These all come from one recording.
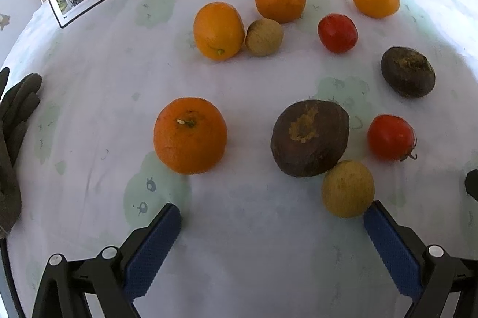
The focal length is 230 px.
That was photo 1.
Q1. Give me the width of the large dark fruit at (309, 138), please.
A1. About 3.7 cm

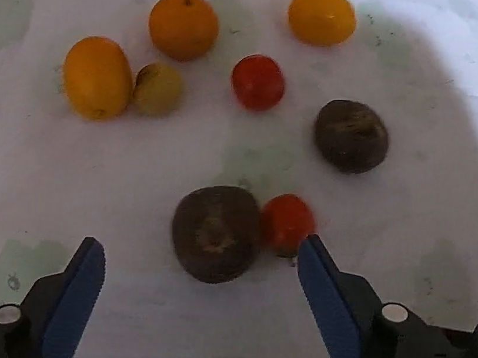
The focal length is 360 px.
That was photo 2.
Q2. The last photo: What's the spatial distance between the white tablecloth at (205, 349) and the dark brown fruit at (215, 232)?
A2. About 5.5 cm

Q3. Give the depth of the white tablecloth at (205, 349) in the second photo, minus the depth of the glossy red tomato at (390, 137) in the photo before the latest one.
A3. 3.6 cm

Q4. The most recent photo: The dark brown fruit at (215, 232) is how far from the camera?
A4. About 14.0 cm

